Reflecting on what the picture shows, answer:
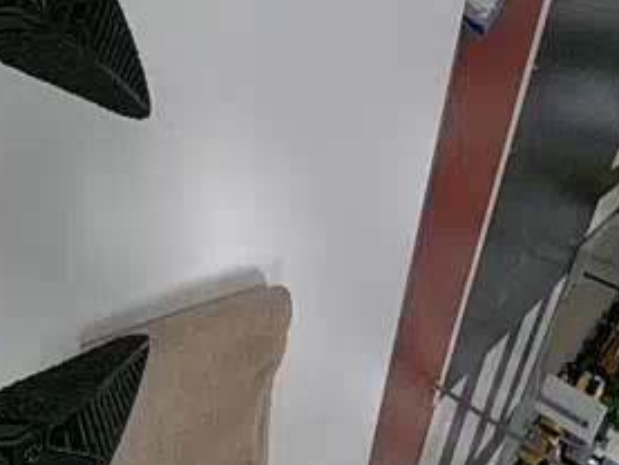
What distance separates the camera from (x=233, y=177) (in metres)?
0.374

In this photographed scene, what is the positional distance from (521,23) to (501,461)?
22.910 ft

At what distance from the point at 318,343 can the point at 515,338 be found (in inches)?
200.79

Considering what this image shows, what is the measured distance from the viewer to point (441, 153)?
239.1 cm

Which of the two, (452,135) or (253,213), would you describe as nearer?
(253,213)

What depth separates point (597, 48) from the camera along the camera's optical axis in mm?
3612

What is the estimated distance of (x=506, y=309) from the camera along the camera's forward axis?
439.9 centimetres

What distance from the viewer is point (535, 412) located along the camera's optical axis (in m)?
7.554

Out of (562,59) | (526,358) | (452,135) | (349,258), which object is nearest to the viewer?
(349,258)

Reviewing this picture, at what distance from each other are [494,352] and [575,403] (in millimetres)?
3346

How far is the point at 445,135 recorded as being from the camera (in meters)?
2.342

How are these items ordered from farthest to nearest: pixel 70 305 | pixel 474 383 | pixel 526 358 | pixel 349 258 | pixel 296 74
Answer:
1. pixel 526 358
2. pixel 474 383
3. pixel 349 258
4. pixel 296 74
5. pixel 70 305

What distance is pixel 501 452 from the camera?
23.407 ft

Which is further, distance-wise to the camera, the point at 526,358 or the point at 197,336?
the point at 526,358

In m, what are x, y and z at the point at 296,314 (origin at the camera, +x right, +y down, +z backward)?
(-0.013, 0.084, -0.501)

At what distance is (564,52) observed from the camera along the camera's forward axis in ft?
10.273

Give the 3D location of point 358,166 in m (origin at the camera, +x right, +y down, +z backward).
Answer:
(0.050, -0.066, -0.484)

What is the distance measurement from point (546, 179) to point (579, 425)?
480.5 cm

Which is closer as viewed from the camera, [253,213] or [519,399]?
[253,213]

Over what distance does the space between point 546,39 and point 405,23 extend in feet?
9.476

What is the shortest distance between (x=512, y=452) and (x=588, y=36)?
6.576m

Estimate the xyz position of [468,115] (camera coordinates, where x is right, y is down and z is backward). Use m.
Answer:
(0.815, -0.603, -2.434)

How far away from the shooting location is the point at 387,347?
0.708 meters
